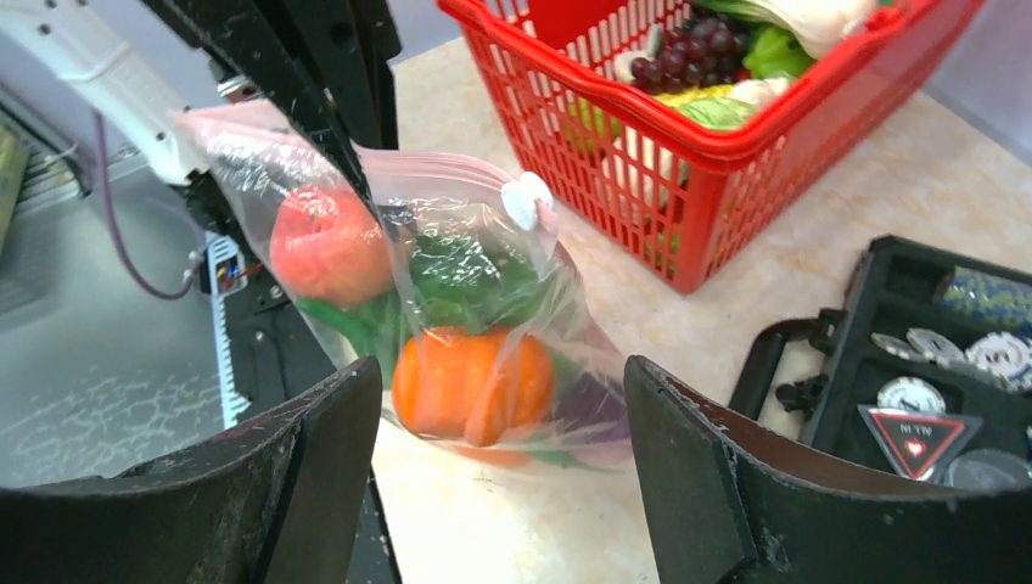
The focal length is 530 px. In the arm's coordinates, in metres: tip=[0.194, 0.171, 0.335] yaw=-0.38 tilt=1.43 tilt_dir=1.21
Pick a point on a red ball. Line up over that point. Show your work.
Red ball: at (326, 243)
Going straight down, the gripper lands at: (570, 533)
Error right in the image: about -0.093 m
Error up in the image: about 0.090 m
Image right, in the arm's axes = (cos(yaw), sin(yaw)) = (cos(-0.38), sin(-0.38)) = (0.929, -0.371)
Image up, in the arm's axes = (-sin(yaw), cos(yaw)) = (0.371, 0.929)
Move = error right * image right + error up * image up = -0.093 * (0.929, -0.371) + 0.090 * (0.371, 0.929) = (-0.053, 0.118) m
Goal = tip + move = (0.194, 0.171) + (-0.053, 0.118) = (0.141, 0.289) m
Length of the move = sqrt((-0.053)^2 + 0.118^2) = 0.129 m
Lined up before moving (within 0.02 m)? 0.129 >= 0.02, so no
